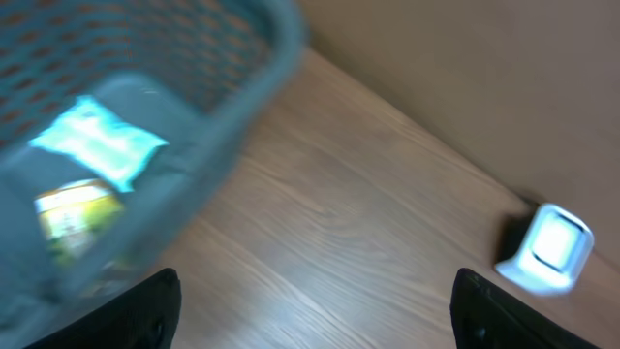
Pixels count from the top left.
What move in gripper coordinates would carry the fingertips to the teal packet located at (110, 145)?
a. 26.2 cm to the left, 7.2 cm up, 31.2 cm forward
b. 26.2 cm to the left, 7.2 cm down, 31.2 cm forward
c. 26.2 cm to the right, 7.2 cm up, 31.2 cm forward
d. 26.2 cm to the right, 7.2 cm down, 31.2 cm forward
b. 26.2 cm to the left, 7.2 cm down, 31.2 cm forward
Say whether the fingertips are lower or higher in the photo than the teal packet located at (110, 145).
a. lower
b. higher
a. lower
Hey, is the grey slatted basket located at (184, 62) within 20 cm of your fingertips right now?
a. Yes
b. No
b. No
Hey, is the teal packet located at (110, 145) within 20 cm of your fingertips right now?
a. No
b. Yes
a. No
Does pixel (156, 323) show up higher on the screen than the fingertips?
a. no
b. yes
a. no
